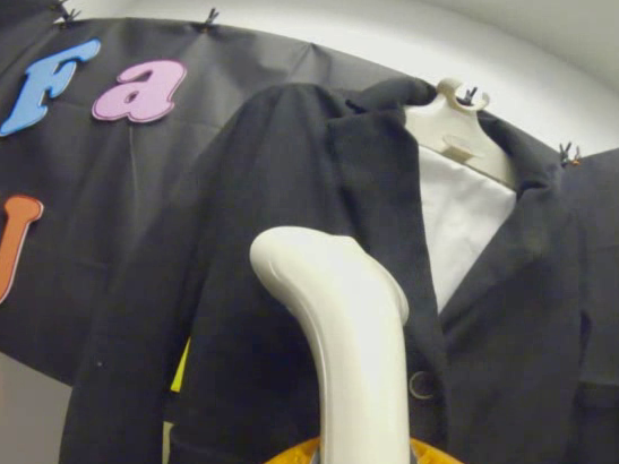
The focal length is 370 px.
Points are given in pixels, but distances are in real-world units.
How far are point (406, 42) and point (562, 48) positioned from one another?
0.988 meters

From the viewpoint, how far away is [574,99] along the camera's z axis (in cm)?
114.9

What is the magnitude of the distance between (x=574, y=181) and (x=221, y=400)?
1154 mm

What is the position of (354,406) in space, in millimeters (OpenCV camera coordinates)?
(13, 65, 106)

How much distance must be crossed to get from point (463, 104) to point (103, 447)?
499 millimetres

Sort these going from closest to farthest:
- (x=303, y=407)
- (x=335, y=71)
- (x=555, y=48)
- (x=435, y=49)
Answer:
(x=303, y=407) < (x=335, y=71) < (x=435, y=49) < (x=555, y=48)

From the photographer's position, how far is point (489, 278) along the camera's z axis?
0.830 feet

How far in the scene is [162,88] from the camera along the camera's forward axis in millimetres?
778

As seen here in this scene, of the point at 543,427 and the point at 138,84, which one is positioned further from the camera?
the point at 138,84

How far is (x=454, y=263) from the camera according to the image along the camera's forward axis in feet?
0.885

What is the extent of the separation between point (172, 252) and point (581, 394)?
941mm

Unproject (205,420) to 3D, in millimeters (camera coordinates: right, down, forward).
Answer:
(-71, 129, 191)

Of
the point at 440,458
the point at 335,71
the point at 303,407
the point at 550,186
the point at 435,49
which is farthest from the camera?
the point at 435,49

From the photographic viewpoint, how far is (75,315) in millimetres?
626

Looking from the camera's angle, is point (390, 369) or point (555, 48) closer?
point (390, 369)

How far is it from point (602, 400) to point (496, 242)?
0.724 m

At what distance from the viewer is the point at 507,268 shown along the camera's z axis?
256 millimetres

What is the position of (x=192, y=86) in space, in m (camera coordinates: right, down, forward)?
(-0.295, -0.416, 0.792)

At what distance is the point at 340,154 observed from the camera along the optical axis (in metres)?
0.273

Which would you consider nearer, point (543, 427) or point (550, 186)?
point (543, 427)

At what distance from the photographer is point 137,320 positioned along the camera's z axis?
0.218m

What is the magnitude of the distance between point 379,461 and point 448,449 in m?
0.151

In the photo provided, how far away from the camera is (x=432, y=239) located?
0.911 ft
